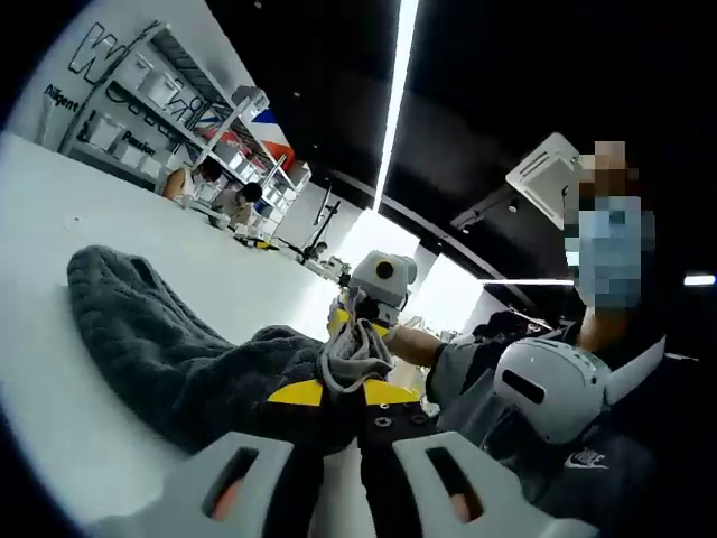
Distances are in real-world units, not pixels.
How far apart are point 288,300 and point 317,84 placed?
3.080 metres

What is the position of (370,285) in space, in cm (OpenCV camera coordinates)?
(2.3, 1.9, 30.5)

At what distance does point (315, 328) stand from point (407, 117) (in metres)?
2.887

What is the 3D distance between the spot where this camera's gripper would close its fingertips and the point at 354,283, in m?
0.189

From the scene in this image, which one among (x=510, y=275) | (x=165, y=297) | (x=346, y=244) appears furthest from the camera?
(x=346, y=244)

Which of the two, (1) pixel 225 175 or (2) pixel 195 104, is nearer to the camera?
(2) pixel 195 104

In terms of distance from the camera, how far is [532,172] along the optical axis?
1.506m

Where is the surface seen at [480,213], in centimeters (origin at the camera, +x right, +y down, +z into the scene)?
(219.1, -98.2, 356.1)

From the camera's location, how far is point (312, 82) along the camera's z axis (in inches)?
93.50

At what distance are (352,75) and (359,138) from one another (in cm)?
141.7

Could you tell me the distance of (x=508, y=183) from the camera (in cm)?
243.3

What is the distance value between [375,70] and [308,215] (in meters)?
4.244

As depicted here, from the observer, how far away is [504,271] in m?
4.794

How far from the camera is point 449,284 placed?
18.208ft

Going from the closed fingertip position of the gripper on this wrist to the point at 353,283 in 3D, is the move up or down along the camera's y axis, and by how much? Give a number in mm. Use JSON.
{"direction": "up", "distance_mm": 35}

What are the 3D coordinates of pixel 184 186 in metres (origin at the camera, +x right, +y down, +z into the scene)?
(-1.396, -0.699, 1.514)

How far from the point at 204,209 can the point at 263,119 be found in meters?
3.219

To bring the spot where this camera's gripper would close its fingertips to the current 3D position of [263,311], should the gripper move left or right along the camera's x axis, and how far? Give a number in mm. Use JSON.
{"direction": "left", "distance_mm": 187}

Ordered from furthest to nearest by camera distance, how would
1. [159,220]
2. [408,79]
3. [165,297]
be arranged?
[408,79] → [159,220] → [165,297]

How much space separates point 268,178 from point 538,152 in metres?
3.606

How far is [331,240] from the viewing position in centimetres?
632.1

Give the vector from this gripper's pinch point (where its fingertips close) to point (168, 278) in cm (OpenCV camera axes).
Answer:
(-30.6, -3.7, 18.6)

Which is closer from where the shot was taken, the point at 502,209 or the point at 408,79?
the point at 408,79

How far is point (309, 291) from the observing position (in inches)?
40.90

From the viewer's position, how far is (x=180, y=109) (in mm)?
1663

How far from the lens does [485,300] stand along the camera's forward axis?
5646 millimetres
